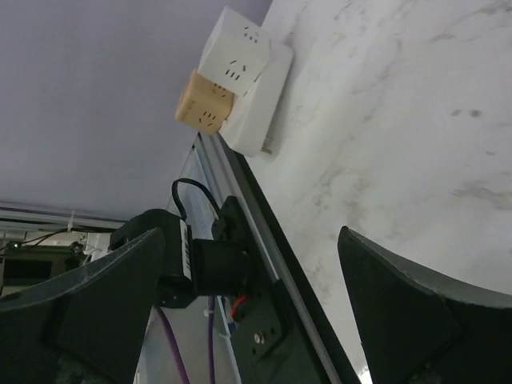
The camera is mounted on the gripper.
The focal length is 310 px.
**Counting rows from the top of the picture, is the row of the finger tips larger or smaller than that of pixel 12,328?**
The row number is smaller for the finger tips.

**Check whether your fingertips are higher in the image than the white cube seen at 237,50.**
No.

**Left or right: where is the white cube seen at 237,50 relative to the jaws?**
Left.

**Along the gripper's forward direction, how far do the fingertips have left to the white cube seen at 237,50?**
24.6 cm or so.

